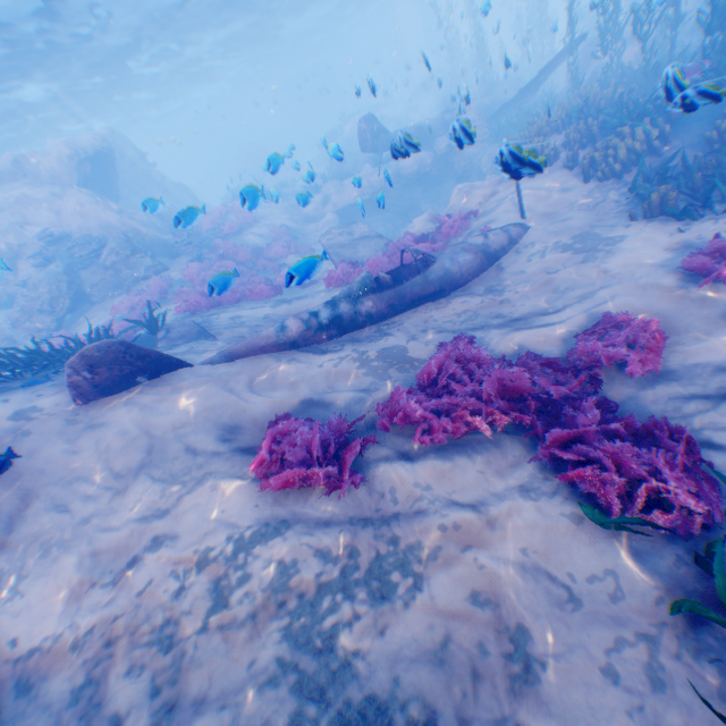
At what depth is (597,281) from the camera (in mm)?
6754

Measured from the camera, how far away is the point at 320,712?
2.96m

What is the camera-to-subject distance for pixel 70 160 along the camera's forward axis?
19.1 meters

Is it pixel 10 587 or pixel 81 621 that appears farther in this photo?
pixel 10 587

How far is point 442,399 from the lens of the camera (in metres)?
4.78

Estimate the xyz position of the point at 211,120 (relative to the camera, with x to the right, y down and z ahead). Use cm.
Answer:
(-2918, -4666, 6994)

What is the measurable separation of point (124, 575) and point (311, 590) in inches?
87.8

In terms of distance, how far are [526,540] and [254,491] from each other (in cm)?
317

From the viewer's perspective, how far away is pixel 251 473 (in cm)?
479

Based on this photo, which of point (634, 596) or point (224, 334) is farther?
point (224, 334)

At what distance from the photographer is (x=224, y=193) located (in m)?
56.4

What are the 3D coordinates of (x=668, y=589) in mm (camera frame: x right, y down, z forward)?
(2594, 1920, 3080)

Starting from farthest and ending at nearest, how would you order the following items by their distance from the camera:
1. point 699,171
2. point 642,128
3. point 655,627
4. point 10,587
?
point 642,128, point 699,171, point 10,587, point 655,627

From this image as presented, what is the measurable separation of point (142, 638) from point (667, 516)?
202 inches

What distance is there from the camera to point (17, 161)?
19062 millimetres

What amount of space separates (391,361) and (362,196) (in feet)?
57.0

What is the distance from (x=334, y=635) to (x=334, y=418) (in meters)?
2.31

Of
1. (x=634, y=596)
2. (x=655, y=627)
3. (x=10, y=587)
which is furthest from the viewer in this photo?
(x=10, y=587)

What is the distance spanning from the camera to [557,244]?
27.2 ft

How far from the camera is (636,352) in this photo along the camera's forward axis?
4.88 metres

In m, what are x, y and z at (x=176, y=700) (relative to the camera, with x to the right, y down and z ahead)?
(-1.62, 2.93, 3.15)

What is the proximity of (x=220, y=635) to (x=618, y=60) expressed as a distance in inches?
855
